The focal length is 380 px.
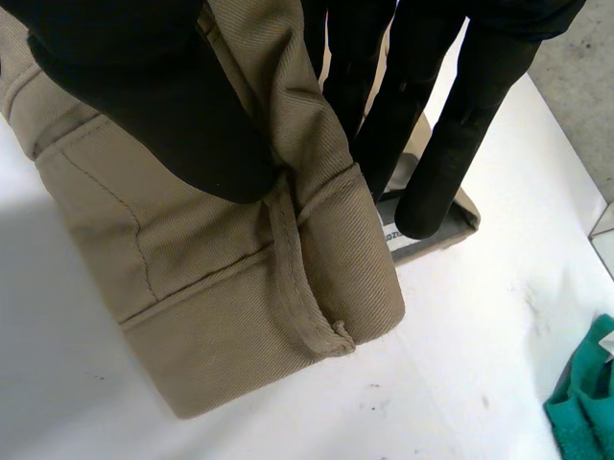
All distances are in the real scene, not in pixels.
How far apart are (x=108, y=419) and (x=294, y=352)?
0.068 metres

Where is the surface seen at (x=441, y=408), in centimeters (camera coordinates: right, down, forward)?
(7.9, 10.5, 21.6)

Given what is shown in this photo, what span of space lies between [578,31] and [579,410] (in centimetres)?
52.7

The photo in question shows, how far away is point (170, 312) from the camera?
0.132 meters

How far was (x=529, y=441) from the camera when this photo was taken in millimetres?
250

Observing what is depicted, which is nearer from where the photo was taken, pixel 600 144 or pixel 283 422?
pixel 283 422

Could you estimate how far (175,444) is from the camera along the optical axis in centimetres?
13.5

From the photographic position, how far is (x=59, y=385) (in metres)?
0.123

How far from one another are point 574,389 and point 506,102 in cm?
34.7

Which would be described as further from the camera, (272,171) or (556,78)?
(556,78)

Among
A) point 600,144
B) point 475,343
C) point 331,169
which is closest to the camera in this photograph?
point 331,169

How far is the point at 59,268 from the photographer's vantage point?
135 millimetres

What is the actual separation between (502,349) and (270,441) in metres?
0.195

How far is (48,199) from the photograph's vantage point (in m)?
0.141

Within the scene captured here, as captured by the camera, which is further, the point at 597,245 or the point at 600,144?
the point at 600,144

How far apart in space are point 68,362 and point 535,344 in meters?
0.319

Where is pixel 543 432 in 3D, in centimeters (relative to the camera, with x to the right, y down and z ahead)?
(16.8, 14.4, 26.2)

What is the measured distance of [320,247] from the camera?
9.7cm

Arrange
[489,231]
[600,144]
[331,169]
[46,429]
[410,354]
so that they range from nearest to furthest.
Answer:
1. [331,169]
2. [46,429]
3. [410,354]
4. [489,231]
5. [600,144]

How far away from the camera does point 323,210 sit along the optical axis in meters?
0.095

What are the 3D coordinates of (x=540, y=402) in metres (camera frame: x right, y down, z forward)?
(0.174, 0.129, 0.274)

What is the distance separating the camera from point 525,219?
0.374m

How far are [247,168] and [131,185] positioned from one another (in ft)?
0.194
